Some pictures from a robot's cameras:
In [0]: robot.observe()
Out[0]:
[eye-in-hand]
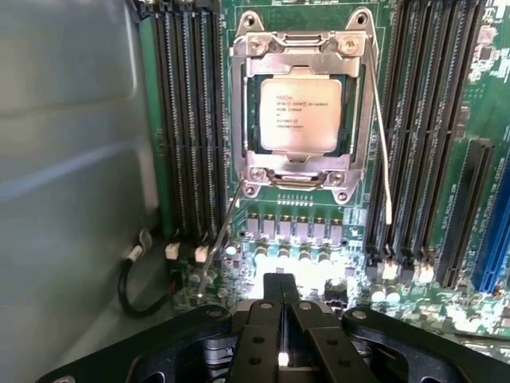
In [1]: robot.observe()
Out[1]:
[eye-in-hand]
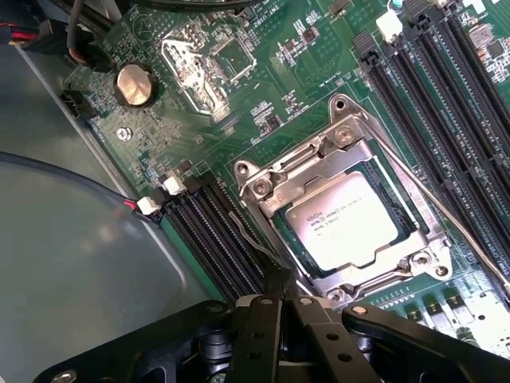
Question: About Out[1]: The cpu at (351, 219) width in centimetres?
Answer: Approximately 4.3 cm

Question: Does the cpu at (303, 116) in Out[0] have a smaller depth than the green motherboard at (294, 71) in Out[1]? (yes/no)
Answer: No

